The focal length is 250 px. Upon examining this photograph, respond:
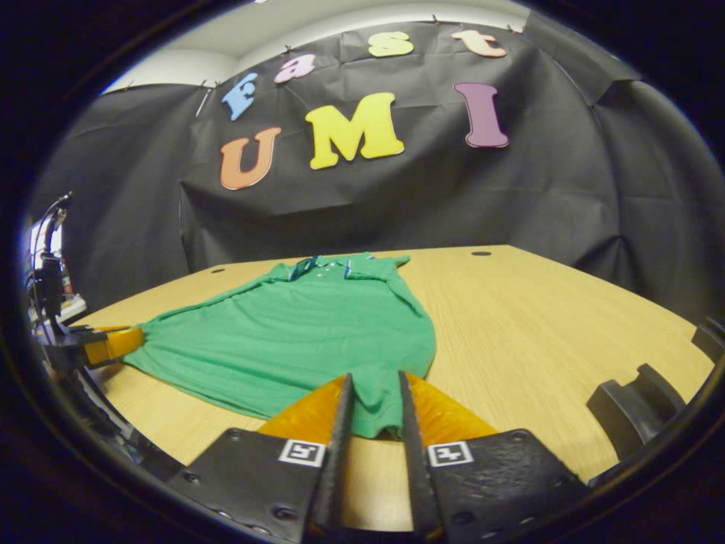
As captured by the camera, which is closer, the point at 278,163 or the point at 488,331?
the point at 488,331

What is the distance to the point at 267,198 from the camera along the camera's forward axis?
850 mm

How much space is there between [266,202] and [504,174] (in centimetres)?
85.6

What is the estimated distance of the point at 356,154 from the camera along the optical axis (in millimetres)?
729

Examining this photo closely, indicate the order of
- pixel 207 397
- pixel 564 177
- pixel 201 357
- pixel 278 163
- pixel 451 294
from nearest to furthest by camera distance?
pixel 207 397
pixel 201 357
pixel 451 294
pixel 564 177
pixel 278 163

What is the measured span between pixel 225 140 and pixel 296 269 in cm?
95.1

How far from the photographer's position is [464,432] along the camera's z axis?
0.07 meters

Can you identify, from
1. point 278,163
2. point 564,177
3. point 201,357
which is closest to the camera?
point 201,357

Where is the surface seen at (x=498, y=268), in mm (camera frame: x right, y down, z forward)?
(284, -10, 451)

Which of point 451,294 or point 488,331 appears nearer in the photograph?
point 488,331

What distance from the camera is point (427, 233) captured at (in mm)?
765

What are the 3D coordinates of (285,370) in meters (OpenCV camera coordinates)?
(-0.069, 0.096, 0.186)

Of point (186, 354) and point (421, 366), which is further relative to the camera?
point (186, 354)

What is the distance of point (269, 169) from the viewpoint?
82.8 centimetres

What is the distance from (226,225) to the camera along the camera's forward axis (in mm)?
925

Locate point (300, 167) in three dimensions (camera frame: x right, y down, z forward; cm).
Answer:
(-23.3, -43.7, 79.6)

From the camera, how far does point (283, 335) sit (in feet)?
0.88

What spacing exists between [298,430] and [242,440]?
0.03 m

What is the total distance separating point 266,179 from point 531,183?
948 millimetres

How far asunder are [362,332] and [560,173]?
79.5 centimetres

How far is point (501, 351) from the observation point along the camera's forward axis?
0.18 m

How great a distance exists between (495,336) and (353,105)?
0.91m

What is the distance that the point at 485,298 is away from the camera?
30.9 centimetres
